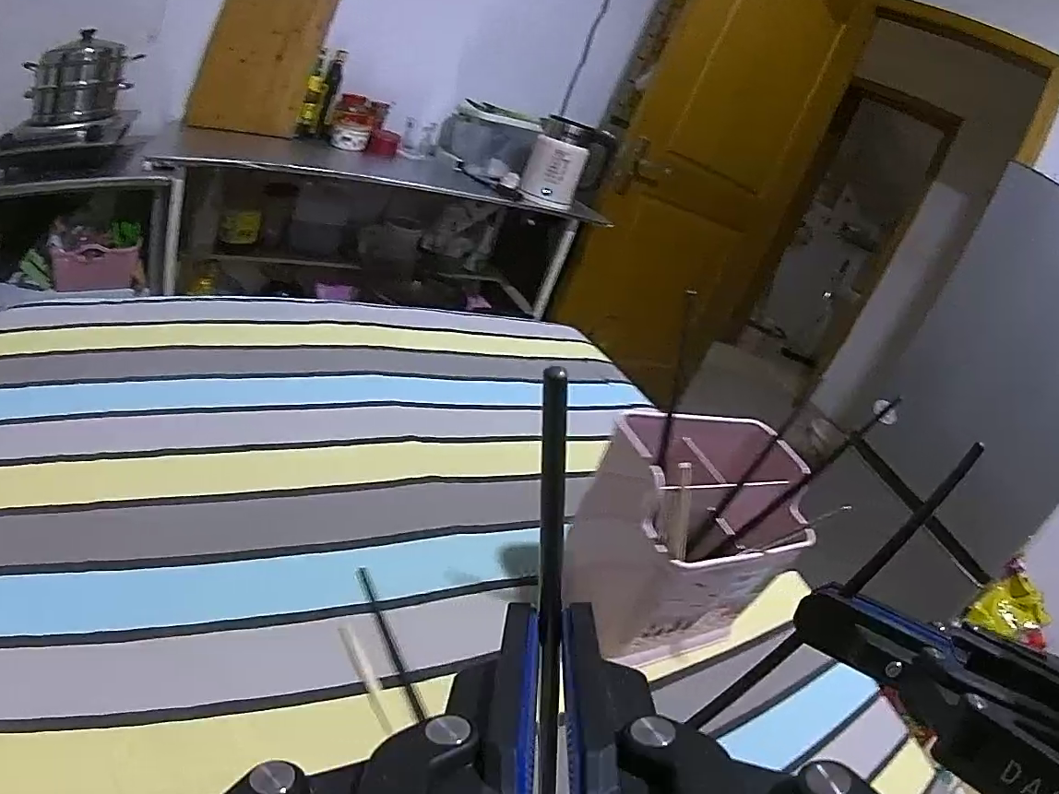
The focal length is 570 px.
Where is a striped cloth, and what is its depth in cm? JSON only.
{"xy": [147, 499], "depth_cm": 31.4}
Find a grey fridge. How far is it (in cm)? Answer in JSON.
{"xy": [1008, 379], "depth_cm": 86.8}
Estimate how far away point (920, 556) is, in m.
1.053
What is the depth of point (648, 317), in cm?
193.9
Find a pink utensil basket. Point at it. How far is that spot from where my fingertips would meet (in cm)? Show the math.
Where the fingertips would meet: pixel (551, 618), depth ≈ 13.1 cm
Pink utensil basket: pixel (660, 603), depth ≈ 32.2 cm
Forward = object depth - fingertip depth = 32.2 - 13.1 = 19.1 cm
Right of the fingertips ≈ 6.3 cm
Down from the fingertips ≈ 4.3 cm
Total distance = √(forward² + right² + down²) = √(19.1² + 6.3² + 4.3²) = 20.6 cm
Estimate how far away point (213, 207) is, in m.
1.170
